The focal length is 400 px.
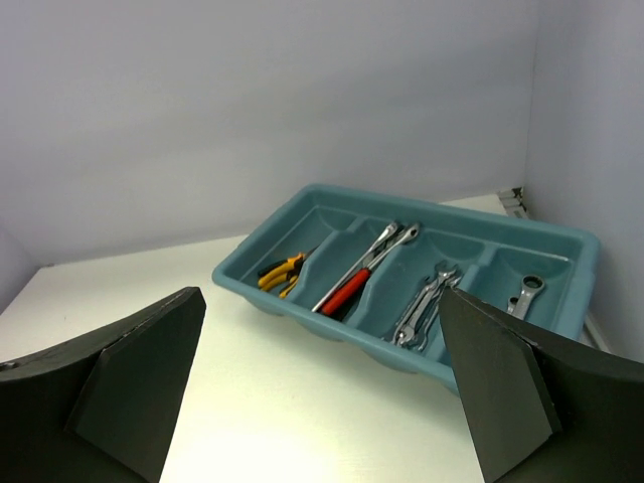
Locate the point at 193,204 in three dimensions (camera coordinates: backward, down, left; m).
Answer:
(-0.882, -0.078, 0.278)

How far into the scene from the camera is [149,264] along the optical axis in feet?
2.931

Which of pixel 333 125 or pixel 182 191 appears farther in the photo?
pixel 182 191

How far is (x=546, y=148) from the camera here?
0.660 m

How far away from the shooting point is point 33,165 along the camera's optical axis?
0.843 meters

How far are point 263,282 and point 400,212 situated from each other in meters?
0.268

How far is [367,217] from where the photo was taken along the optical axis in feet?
2.432

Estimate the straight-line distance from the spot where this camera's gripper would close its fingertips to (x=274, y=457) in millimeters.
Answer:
425

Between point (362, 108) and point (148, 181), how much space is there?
18.85 inches

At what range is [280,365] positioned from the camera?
0.593m

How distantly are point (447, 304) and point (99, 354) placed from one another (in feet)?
0.354

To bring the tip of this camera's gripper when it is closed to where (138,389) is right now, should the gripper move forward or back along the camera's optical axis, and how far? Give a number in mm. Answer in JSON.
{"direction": "back", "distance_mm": 50}

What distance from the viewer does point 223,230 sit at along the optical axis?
92.2 centimetres

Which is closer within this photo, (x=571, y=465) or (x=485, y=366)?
(x=571, y=465)

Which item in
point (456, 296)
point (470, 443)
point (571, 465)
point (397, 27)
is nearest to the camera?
point (571, 465)

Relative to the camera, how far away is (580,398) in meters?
0.067

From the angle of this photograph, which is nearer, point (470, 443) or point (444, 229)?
point (470, 443)

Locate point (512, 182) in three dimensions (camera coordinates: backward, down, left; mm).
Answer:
(-804, -117, -396)

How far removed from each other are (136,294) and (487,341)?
0.831m

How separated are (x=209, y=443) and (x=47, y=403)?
1.726 feet

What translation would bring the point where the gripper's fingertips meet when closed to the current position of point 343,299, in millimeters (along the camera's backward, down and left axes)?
(-465, 71, -39)

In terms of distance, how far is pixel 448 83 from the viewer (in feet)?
2.264

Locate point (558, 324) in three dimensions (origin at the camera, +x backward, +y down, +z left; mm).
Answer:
(-417, 90, -256)

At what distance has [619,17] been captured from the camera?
0.433 m

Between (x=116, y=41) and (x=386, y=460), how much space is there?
30.23 inches

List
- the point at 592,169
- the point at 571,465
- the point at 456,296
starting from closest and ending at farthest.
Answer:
the point at 571,465
the point at 456,296
the point at 592,169

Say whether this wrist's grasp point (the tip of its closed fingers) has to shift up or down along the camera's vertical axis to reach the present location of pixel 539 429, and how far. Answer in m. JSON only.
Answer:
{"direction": "down", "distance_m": 0.017}
